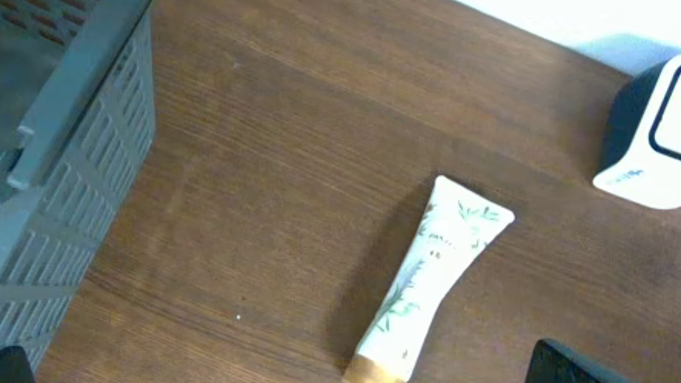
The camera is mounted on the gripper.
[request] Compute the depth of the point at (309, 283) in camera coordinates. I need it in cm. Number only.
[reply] 45.7
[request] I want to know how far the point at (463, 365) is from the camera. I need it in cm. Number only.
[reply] 46.8
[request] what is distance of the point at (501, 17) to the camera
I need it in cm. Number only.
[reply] 56.7
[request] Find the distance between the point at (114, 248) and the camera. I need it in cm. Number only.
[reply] 42.7
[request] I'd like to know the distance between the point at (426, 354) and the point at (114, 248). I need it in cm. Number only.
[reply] 29.8
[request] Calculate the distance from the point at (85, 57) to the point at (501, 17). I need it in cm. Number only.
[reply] 48.5
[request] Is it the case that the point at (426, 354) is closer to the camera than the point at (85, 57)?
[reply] no
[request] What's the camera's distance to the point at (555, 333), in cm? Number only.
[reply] 49.3
